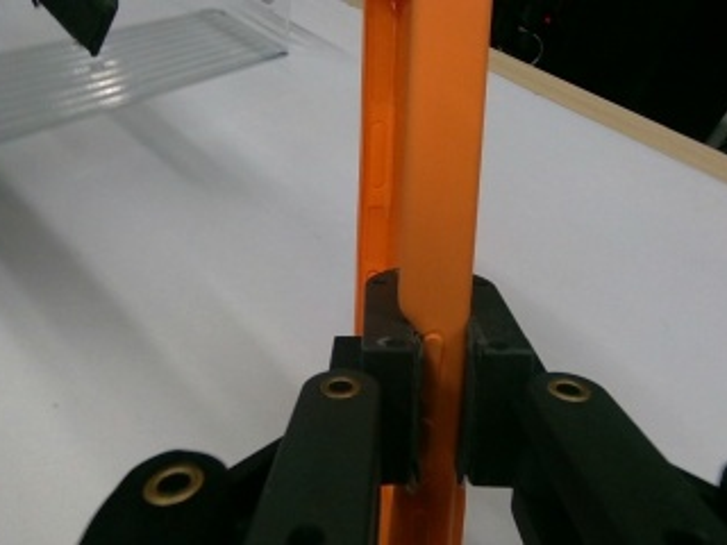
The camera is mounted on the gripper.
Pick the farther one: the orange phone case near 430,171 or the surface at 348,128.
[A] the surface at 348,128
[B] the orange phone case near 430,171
[A]
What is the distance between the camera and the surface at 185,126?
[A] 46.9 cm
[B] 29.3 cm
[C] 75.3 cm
[B]
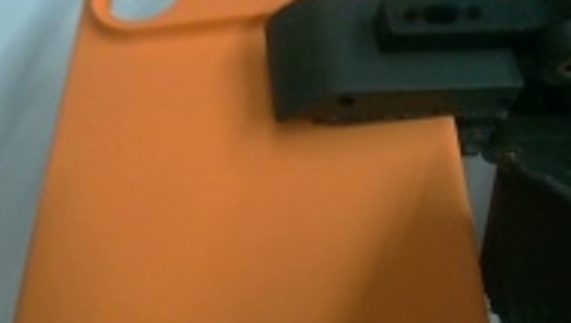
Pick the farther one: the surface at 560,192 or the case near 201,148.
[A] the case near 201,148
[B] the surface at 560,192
[A]
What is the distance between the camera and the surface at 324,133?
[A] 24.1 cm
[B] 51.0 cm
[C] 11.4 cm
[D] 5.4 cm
[C]
